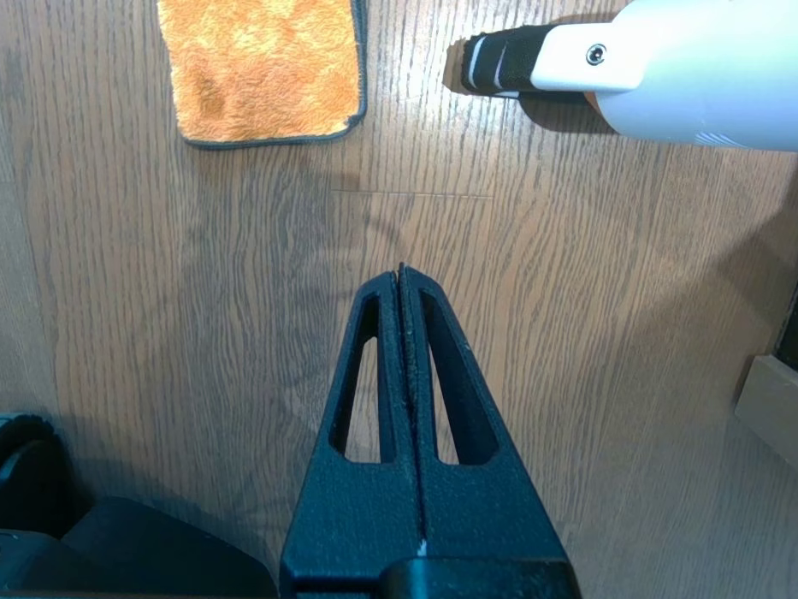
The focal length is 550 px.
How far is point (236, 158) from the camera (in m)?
0.422
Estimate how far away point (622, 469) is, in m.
0.522
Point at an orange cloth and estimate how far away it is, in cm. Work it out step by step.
Position in the image: (261, 68)
Opposite edges: (170, 74), (364, 74)
Apparent span = 364 - 170 = 194 px
Physical span ≈ 14.1 cm
Depth = focal length * physical span / apparent span = 550 * 14.1 / 194 = 40.0 cm
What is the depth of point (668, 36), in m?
0.250
